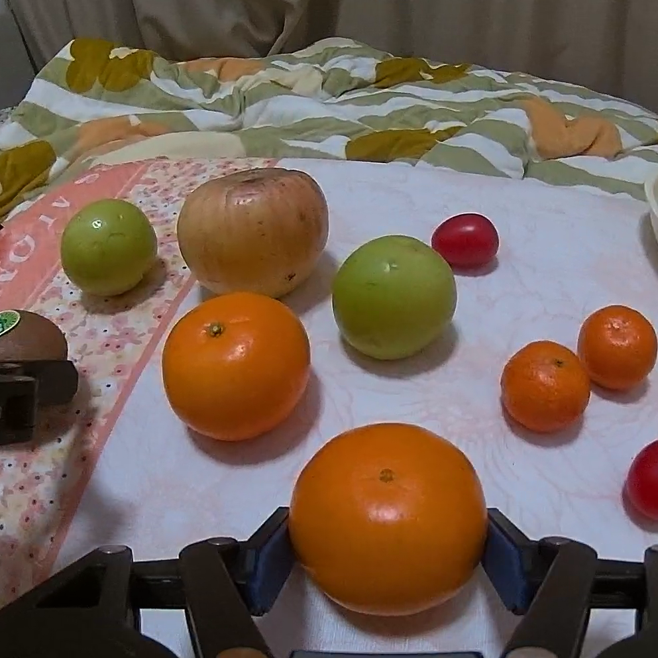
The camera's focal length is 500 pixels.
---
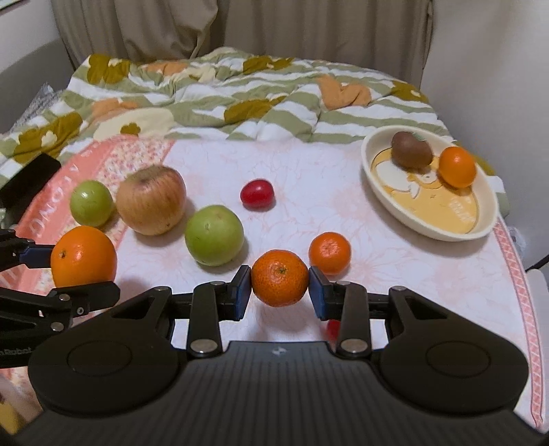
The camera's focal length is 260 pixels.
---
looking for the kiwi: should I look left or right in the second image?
right
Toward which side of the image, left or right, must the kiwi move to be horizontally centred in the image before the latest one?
right
